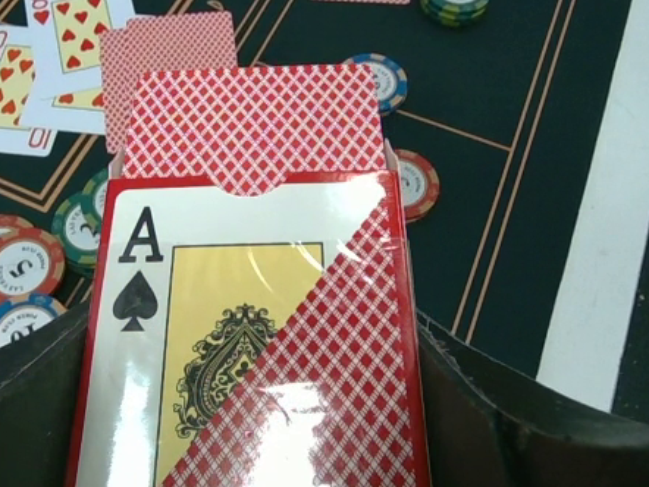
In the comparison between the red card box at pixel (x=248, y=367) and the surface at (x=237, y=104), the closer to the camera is the red card box at pixel (x=248, y=367).
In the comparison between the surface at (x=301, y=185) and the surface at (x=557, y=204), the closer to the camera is the surface at (x=301, y=185).
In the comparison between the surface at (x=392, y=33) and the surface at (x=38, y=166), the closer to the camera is the surface at (x=38, y=166).
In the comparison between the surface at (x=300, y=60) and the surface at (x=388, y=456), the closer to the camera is the surface at (x=388, y=456).
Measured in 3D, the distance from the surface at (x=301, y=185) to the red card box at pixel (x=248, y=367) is 4.2 centimetres.
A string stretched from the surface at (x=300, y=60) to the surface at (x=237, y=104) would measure 20.4 centimetres.
